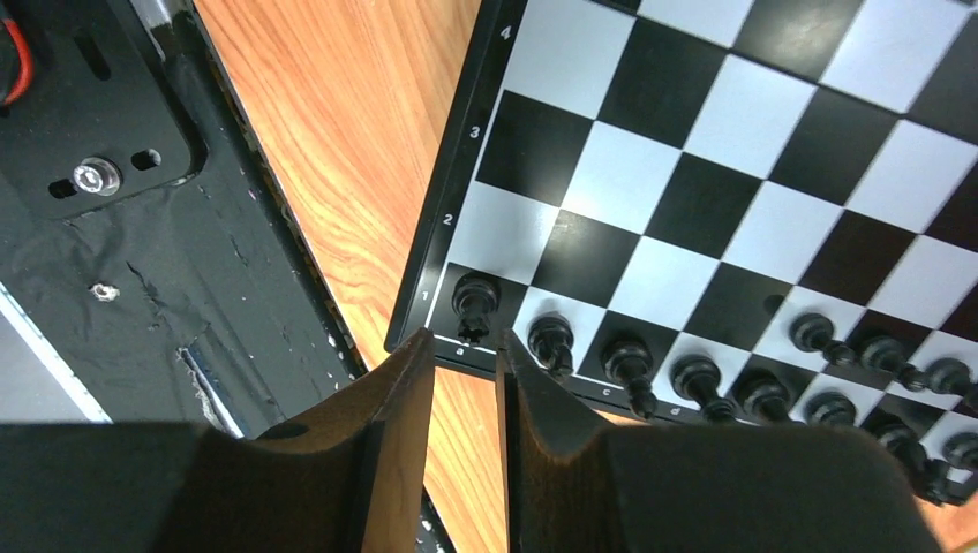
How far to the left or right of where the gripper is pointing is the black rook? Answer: The arm's lateral step to align the jaws with the black rook is 2 mm right.
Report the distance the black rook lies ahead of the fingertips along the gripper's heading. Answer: In the gripper's forward direction, the gap from the tips to the black rook measures 31 mm.
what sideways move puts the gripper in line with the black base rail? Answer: The horizontal offset in the image from the tool tip to the black base rail is 129 mm left.
